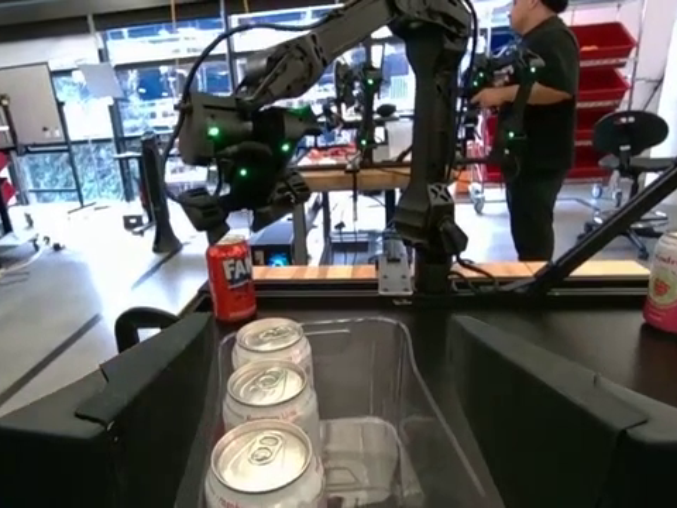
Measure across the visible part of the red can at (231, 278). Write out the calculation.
Actual size ~ 6.3 cm
Edges: (209, 281), (251, 276)
Size in the image = sqrt((251 - 209)**2 + (281 - 276)**2) = 42 px
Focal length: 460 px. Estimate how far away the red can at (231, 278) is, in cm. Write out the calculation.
Distance = focal length * actual size / size in the image = 460 * 6.3 / 42 = 69.0 cm
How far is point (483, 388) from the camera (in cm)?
9.0
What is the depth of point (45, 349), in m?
2.409
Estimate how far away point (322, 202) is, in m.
3.025
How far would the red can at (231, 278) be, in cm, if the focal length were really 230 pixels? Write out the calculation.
Distance = focal length * actual size / size in the image = 230 * 6.3 / 42 = 34.5 cm
